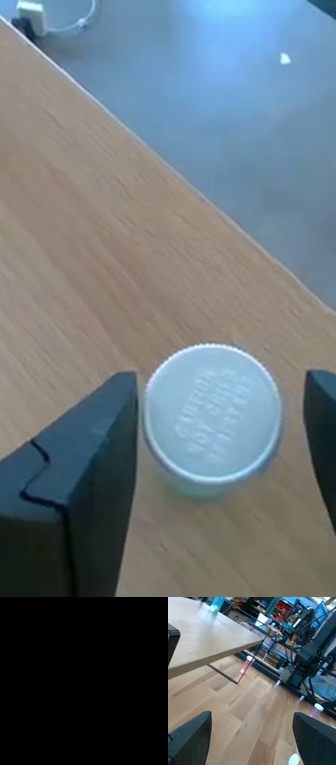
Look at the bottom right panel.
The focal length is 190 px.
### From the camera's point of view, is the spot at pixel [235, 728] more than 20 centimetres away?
Yes.

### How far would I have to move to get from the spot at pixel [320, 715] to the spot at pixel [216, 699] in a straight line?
That's roughly 43.5 centimetres.

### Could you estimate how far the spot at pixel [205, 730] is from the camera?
It's about 8.7 centimetres away.

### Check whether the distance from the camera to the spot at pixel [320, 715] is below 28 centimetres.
No.

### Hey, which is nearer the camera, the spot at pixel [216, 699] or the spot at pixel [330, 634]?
Should be the spot at pixel [216, 699].

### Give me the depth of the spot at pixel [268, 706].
That's 52.9 centimetres.

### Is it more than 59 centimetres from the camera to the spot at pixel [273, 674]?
Yes.

